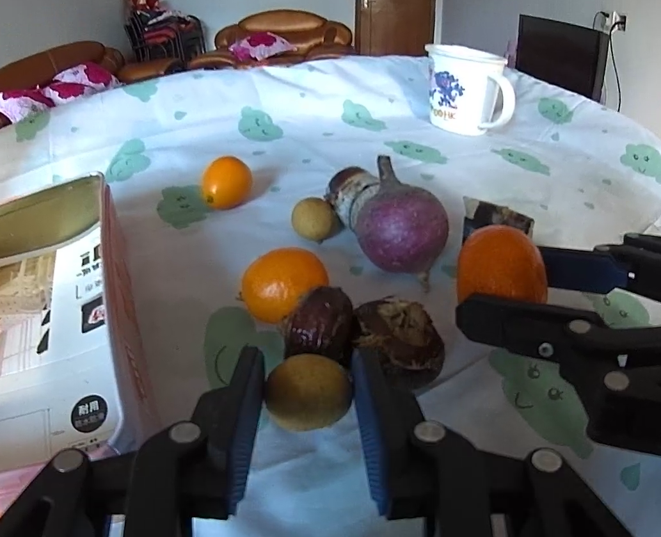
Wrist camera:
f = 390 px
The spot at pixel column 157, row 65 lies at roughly 2.910 meters from the camera.
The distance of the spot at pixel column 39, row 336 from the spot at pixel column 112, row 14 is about 4.526 meters.
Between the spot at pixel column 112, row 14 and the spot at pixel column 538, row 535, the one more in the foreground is the spot at pixel column 538, row 535.
